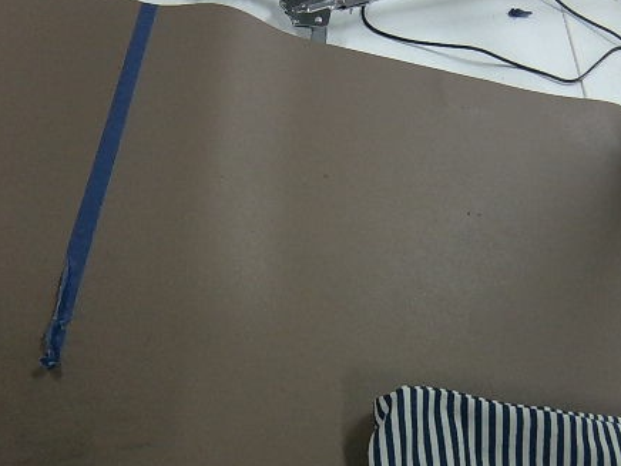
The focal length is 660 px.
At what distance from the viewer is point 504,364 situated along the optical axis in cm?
34.6

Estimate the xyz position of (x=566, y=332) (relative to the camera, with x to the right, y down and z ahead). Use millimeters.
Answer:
(145, 57, 366)

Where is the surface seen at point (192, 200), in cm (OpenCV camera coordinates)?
(-6.3, -1.8, 36.1)

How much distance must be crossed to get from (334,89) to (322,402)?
211 millimetres

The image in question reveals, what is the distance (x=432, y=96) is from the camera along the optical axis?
0.450m

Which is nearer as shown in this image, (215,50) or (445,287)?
(445,287)

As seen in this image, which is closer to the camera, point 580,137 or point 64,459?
point 64,459

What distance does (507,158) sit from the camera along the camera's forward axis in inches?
17.03

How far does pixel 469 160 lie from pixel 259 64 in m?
0.148

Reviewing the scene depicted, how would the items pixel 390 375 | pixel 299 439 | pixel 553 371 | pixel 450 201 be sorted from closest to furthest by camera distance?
pixel 299 439
pixel 390 375
pixel 553 371
pixel 450 201

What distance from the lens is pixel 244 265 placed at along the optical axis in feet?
1.135

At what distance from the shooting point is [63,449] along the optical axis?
0.279 meters

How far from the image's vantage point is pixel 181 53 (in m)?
0.419

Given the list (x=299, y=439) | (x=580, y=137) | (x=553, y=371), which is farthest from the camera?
(x=580, y=137)

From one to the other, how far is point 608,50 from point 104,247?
61.8cm

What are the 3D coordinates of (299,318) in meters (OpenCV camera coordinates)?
(-0.005, 0.043, 0.336)

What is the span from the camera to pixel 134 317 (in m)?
0.318

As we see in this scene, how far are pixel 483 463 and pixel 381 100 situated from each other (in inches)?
9.35

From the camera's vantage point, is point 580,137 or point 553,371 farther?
point 580,137

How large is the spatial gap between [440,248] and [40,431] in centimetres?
22.4

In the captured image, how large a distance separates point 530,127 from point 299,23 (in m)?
0.247

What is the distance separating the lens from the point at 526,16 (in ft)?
2.366

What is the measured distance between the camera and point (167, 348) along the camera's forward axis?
312 millimetres
